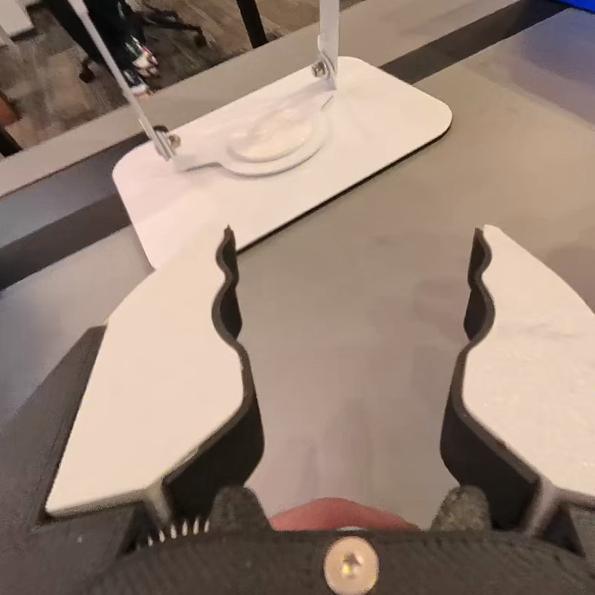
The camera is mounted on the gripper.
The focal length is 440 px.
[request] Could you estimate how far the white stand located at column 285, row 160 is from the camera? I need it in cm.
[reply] about 29.5 centimeters
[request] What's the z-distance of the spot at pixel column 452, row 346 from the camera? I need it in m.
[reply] about 0.192 meters
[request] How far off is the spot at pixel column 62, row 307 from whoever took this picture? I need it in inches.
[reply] about 11.0 inches
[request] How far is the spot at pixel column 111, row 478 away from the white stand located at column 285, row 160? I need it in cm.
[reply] about 25.8 centimeters
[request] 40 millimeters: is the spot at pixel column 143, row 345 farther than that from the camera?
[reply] yes
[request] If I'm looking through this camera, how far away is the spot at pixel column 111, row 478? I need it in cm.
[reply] about 6.8 centimeters
